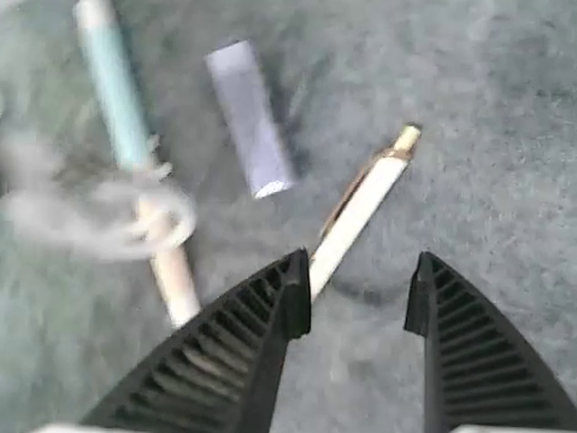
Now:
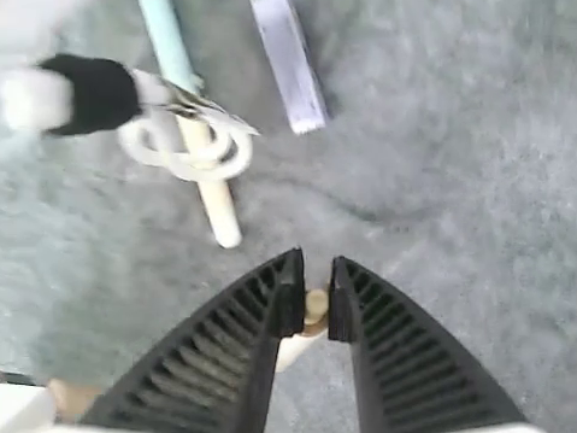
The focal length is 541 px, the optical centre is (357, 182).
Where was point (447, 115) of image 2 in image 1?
[432, 171]
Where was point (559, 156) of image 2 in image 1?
[560, 213]
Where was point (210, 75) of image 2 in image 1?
[168, 135]
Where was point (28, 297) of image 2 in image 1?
out of view
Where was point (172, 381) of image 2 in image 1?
on the gripper
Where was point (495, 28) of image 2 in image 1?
[480, 74]
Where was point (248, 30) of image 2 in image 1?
[209, 86]
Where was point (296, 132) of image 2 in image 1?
[259, 193]
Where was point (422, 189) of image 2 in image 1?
[407, 256]
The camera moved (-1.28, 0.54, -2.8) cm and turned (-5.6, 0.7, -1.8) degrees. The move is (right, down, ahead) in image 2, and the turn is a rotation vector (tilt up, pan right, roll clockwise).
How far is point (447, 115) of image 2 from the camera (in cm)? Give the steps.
In image 1: (432, 171)
Lens distortion: small
Corrected for the turn = (432, 171) rotated by (5.6, -0.7, 1.8) degrees = (427, 120)
Parallax in x = 427 - 447 = -20 px
Pixels from centre = 427 - 357 = 70 px
Depth = (focal length * move right - pixels from centre * move ahead) / parallax = (541 * (-1.28) - 70 * (-2.8)) / (-20) = (-692.48 - (-196)) / (-20) = -496.48 / (-20) = 24.8 cm
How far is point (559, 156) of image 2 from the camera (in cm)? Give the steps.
In image 1: (560, 213)
Lens distortion: small
Corrected for the turn = (560, 213) rotated by (5.6, -0.7, 1.8) degrees = (552, 166)
Parallax in y = 166 - 156 = 10 px
Pixels from centre = 166 - 182 = -16 px
Depth = (focal length * move down - pixels from centre * move ahead) / parallax = (541 * 0.54 - (-16) * (-2.8)) / 10 = (292.14 - 44.8) / 10 = 247.34 / 10 = 24.7 cm
